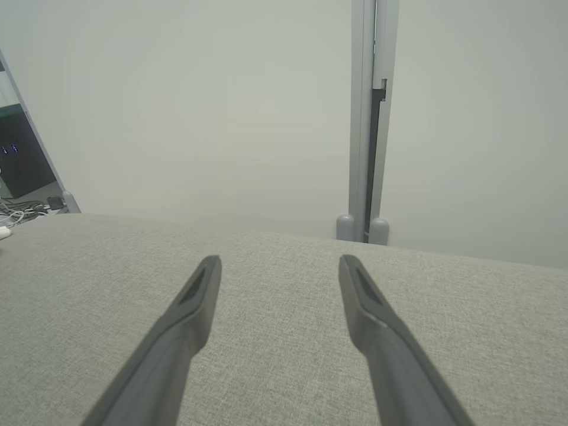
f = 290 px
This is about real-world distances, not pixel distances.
est. distance the point at (549, 284) to the point at (500, 341): 10.3 cm.
est. distance the point at (103, 276) to the point at (139, 58): 56.6 cm.
est. distance the point at (10, 232) to the point at (96, 70): 47.2 cm.
